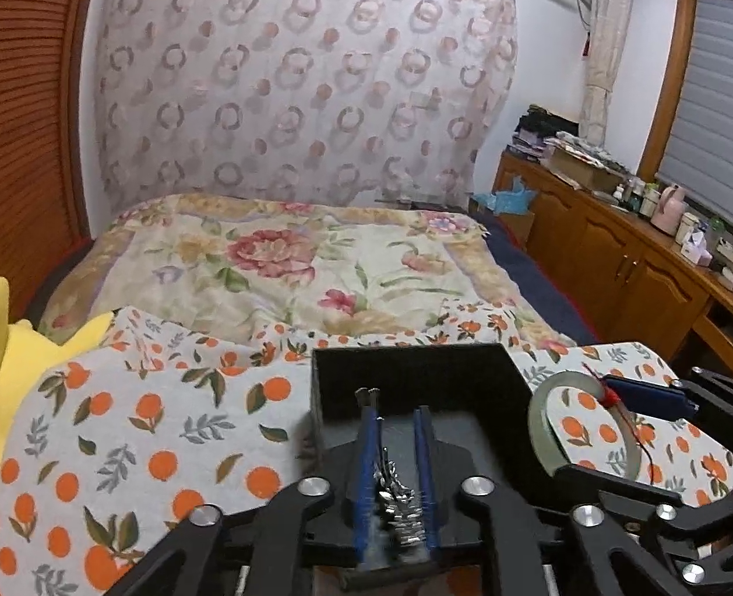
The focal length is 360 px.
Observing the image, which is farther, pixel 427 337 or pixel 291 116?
pixel 291 116

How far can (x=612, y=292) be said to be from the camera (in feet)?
4.236

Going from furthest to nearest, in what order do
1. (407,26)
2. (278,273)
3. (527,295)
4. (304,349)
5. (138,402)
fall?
1. (407,26)
2. (527,295)
3. (278,273)
4. (304,349)
5. (138,402)

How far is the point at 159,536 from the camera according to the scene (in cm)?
14.1

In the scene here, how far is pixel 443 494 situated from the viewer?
0.244 ft

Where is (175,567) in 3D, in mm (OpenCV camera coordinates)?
(-41, 53, 50)

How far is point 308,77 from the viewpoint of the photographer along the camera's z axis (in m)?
1.590

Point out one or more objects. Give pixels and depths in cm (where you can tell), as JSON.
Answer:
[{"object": "silver chain", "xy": [395, 491]}, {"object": "orange-print cloth", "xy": [136, 445], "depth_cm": 18.5}]

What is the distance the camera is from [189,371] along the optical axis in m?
0.244

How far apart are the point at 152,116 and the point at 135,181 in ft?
1.218

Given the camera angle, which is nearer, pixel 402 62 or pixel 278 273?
pixel 278 273

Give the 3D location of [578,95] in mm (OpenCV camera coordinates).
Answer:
(1293, -1327, 1711)

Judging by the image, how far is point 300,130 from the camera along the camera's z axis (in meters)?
1.751

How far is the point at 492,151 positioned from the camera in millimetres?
2030

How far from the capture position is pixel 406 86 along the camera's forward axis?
1710 mm

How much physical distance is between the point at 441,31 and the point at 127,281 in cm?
188.3

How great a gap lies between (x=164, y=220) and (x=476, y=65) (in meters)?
1.767

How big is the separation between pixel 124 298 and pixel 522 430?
795 millimetres
